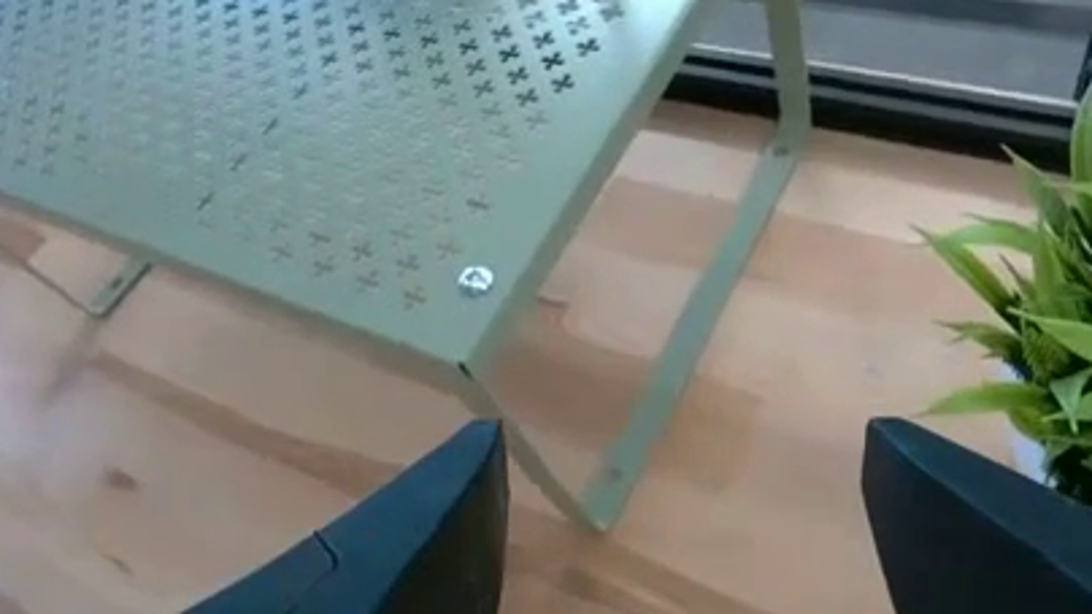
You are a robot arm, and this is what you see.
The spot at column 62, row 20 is fourteen centimetres above the work surface.
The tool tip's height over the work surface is twenty centimetres.
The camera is thirty centimetres above the work surface.
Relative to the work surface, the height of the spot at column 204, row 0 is thirteen centimetres.
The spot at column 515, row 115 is fourteen centimetres above the work surface.
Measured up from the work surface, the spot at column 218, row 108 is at fourteen centimetres.
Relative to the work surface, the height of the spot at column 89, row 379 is zero centimetres.
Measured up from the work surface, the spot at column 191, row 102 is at fourteen centimetres.
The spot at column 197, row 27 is fourteen centimetres above the work surface.
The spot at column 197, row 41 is fourteen centimetres above the work surface.
